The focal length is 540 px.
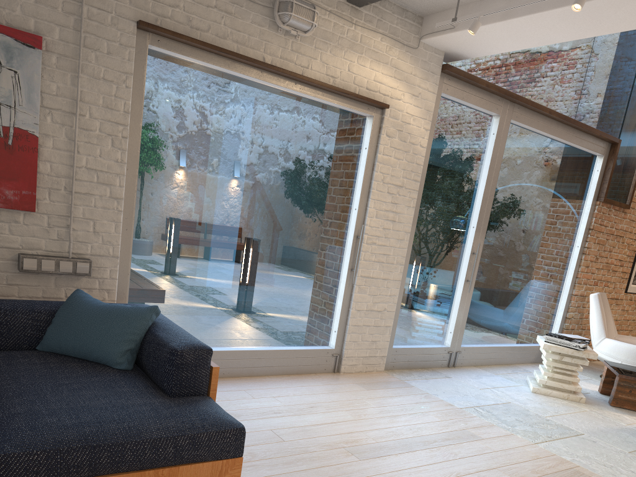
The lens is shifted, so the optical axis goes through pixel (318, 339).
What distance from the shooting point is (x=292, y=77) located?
3878mm

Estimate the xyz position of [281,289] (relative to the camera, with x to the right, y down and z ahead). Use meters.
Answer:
(-0.30, -0.41, 4.44)

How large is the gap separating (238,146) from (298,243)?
892 millimetres

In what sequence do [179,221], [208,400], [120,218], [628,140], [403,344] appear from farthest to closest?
[628,140]
[403,344]
[179,221]
[120,218]
[208,400]

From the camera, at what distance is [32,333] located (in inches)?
116

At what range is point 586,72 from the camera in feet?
22.0

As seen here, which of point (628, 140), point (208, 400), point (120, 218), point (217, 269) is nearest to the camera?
point (208, 400)

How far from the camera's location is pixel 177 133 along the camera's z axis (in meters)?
3.64

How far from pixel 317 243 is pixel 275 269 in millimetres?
443

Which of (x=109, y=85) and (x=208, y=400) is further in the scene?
(x=109, y=85)

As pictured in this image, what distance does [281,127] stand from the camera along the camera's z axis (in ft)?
13.3

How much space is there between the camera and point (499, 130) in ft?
17.4

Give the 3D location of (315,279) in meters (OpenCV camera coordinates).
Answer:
(-0.02, -0.51, 4.60)

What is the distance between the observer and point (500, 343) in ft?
20.8

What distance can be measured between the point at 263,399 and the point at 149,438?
70.3 inches

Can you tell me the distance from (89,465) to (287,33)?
321 cm

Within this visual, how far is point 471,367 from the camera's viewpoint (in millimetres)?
5965

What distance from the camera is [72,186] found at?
10.7ft

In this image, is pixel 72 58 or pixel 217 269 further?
pixel 217 269

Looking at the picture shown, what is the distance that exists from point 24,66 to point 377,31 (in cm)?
255

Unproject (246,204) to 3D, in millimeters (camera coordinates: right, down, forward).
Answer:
(-538, -1012, 4064)

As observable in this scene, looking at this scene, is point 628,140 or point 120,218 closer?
point 120,218

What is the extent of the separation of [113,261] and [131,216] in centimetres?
32
